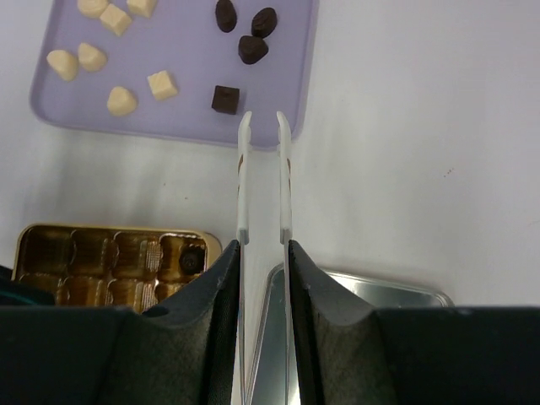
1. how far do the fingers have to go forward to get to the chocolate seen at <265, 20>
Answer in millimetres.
about 313 mm
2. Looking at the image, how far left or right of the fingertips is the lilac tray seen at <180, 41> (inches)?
left by 3.9 in
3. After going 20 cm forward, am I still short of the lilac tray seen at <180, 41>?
yes
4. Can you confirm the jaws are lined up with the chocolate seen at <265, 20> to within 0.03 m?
yes
